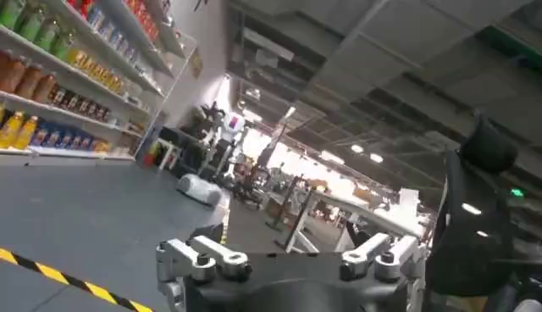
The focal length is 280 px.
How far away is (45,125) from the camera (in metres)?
1.92

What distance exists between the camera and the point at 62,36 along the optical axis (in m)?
1.63

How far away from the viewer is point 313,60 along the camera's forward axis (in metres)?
4.55

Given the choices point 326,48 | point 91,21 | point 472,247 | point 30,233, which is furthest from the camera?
point 326,48

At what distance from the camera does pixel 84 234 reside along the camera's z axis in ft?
4.25

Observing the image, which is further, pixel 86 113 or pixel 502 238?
pixel 86 113

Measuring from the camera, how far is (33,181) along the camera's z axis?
1588mm

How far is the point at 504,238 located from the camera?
80.2 cm

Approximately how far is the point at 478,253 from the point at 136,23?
254.3 cm

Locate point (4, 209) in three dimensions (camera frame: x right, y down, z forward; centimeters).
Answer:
(-114.7, 21.2, 116.8)

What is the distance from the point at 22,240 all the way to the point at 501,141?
5.609 feet

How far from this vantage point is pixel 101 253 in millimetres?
1209

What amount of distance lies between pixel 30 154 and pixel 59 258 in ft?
3.73

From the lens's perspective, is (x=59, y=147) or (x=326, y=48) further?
(x=326, y=48)

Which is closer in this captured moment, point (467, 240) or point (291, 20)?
point (467, 240)

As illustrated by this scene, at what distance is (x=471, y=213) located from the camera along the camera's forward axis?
786 mm

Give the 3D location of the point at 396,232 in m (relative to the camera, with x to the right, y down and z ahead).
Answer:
(0.844, 0.493, 1.872)

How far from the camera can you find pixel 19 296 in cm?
77.9

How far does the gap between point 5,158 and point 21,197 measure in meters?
0.47

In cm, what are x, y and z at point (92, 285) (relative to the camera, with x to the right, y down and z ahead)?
(-64.6, 44.7, 97.6)

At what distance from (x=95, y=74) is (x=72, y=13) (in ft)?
2.06

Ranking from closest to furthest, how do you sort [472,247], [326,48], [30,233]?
[472,247] < [30,233] < [326,48]

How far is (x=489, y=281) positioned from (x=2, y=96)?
2.28 meters
